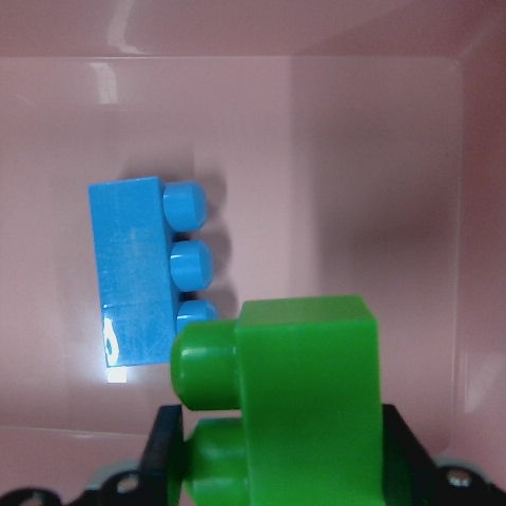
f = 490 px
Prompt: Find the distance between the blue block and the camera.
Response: Around 251 mm.

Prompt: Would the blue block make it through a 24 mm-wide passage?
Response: No.

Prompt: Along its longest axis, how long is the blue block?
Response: Around 94 mm.

